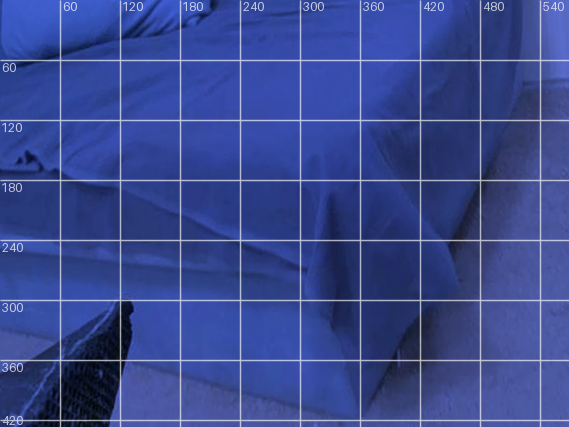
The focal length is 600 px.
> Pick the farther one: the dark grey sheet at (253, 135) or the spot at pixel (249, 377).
The spot at pixel (249, 377).
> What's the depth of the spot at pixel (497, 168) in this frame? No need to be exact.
About 43 inches.
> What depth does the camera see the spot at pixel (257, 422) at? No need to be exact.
About 33 inches.
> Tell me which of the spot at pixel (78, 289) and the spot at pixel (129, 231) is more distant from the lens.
The spot at pixel (78, 289).
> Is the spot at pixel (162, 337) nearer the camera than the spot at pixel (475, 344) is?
Nope.
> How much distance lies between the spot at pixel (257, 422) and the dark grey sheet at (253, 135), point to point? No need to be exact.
About 13 inches.
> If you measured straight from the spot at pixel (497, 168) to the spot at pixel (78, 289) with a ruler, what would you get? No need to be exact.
About 30 inches.
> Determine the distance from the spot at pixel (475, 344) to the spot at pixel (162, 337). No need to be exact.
About 19 inches.
